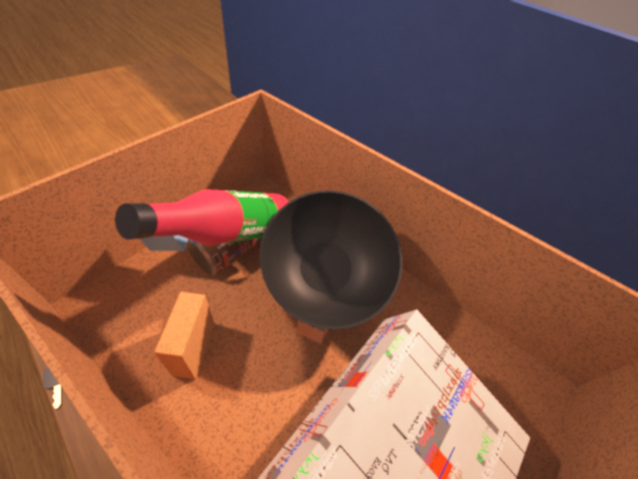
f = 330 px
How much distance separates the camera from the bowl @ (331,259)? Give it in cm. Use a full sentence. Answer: Looking through the camera, the bowl @ (331,259) is about 46.4 cm away.
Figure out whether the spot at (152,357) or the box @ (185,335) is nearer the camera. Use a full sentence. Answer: Weighing the box @ (185,335) against the spot at (152,357) for camera distance, the nearer is the box @ (185,335).
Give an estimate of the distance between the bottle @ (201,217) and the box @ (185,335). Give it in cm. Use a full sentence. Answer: As the crow flies, the bottle @ (201,217) to the box @ (185,335) is 13.2 cm.
